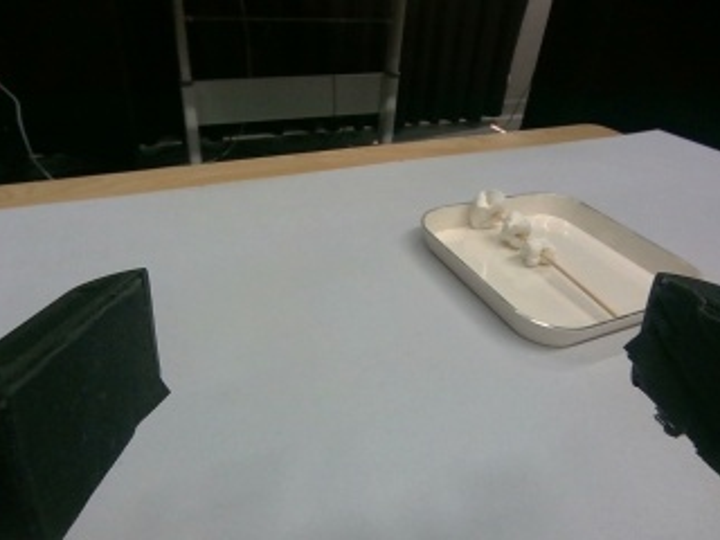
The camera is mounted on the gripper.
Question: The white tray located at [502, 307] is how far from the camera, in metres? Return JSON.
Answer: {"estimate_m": 0.287}

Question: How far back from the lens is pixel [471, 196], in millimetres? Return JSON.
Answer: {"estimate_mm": 445}

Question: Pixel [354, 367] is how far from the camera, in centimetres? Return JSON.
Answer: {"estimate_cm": 25.8}

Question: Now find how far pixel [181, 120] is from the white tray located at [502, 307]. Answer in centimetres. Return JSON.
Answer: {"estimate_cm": 179.4}

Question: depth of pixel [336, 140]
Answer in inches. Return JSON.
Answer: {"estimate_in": 86.9}

